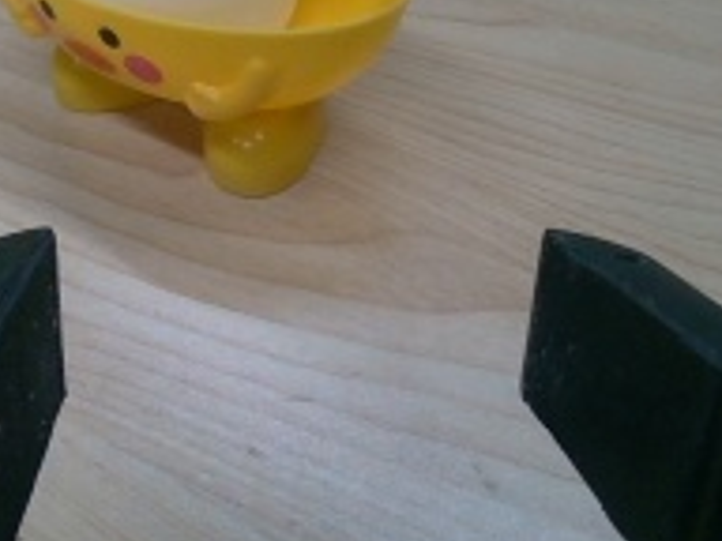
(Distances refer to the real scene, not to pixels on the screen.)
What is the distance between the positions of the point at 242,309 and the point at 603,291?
11.3cm

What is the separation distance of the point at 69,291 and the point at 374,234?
0.252ft

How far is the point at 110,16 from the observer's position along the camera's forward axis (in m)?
0.171

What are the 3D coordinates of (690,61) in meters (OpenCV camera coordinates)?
(0.094, -0.061, 0.254)

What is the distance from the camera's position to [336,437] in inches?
6.81

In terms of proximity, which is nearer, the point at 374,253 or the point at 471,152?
the point at 374,253

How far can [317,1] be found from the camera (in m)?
0.209

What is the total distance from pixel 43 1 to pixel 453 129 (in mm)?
114

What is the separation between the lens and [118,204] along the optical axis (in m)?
0.211

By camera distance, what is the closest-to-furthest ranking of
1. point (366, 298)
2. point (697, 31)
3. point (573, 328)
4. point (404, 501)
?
point (573, 328) → point (404, 501) → point (366, 298) → point (697, 31)

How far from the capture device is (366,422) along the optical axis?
0.176 meters

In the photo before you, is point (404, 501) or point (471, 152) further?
point (471, 152)

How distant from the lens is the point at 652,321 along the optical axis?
0.086m

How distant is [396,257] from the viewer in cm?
20.4

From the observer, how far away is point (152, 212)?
210 mm

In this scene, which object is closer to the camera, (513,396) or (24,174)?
(513,396)

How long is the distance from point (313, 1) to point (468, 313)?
0.289ft

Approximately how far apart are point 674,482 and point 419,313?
0.112m

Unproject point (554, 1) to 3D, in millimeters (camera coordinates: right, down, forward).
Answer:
(60, -86, 272)

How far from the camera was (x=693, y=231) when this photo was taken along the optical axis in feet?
0.696

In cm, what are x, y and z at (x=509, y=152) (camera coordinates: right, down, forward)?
(3.9, -3.2, 22.8)

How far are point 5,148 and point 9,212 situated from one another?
0.026 meters

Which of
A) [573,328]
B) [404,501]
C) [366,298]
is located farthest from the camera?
[366,298]
